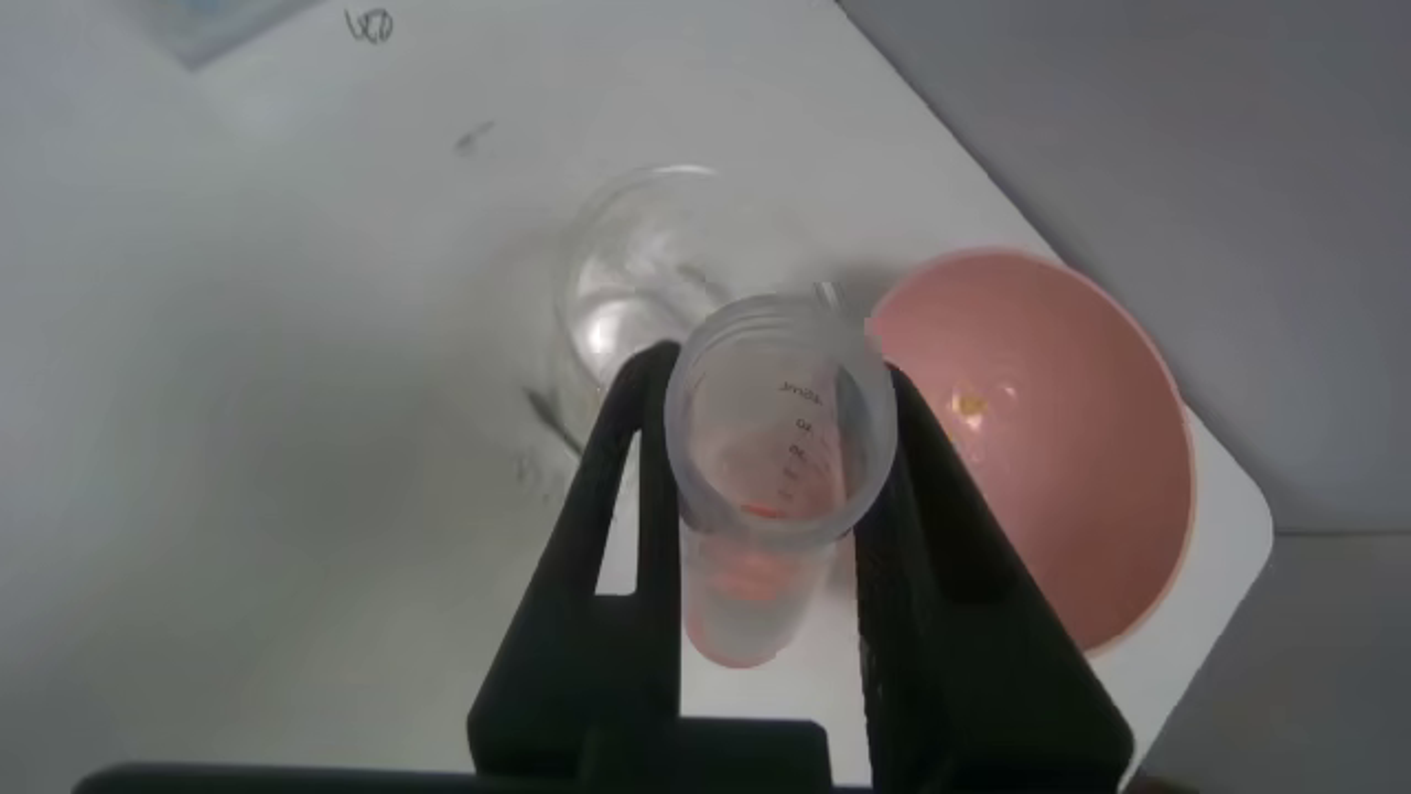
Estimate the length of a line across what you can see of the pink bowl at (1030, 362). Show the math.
Real span ≈ 14.2 cm
Edge pixels: (954, 253), (1172, 580)
Span in pixels = √((1172 − 954)² + (580 − 253)²) = 393 px
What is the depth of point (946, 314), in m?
0.295
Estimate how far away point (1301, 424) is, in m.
0.338
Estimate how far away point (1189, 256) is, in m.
0.320
